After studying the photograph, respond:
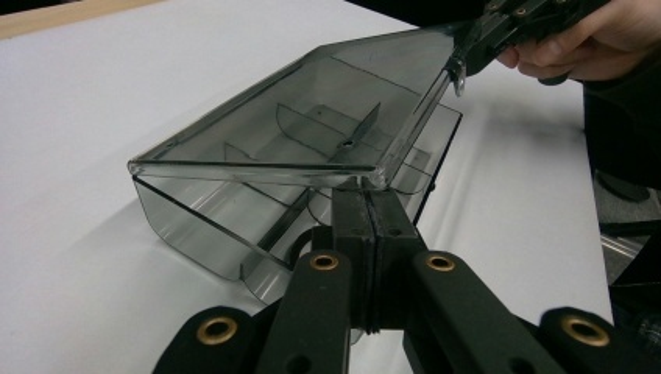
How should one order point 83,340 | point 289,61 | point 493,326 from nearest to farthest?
point 493,326 < point 83,340 < point 289,61

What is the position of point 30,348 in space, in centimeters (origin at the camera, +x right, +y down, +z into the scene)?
(-12.5, 6.7, 14.0)

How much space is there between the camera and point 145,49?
323 mm

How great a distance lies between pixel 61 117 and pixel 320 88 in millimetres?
189

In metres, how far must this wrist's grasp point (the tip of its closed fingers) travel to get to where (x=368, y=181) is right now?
0.012

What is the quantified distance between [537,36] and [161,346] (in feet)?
0.965

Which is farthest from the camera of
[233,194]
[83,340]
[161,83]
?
[161,83]

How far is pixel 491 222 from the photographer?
0.239 m

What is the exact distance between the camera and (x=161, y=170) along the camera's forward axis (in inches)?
6.35

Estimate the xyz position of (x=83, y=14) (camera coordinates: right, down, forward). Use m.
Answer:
(-0.292, -0.204, 0.396)

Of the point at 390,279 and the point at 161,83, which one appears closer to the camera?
the point at 390,279

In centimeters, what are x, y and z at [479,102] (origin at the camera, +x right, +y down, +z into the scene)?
(16.1, -9.3, 36.6)

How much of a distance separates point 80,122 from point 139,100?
45mm

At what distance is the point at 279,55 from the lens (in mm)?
361

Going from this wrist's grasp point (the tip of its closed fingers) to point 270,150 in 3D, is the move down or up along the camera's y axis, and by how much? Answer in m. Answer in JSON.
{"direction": "up", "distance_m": 0.034}

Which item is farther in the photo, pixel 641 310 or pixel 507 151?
pixel 641 310

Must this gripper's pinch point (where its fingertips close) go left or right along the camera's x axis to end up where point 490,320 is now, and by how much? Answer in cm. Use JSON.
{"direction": "right", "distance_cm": 1.7}

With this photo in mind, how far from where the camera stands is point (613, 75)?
0.941 ft

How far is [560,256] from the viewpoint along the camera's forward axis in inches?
8.97

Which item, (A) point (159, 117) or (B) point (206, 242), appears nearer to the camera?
(B) point (206, 242)

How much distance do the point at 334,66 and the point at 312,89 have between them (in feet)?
0.086

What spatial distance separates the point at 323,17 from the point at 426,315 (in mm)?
469

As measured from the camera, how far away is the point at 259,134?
0.788ft

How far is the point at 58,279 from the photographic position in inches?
6.31

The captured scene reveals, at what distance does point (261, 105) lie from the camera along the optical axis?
0.226 m

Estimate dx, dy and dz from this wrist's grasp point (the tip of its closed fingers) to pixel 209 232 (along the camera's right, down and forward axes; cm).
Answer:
(-6.2, 1.2, 3.4)
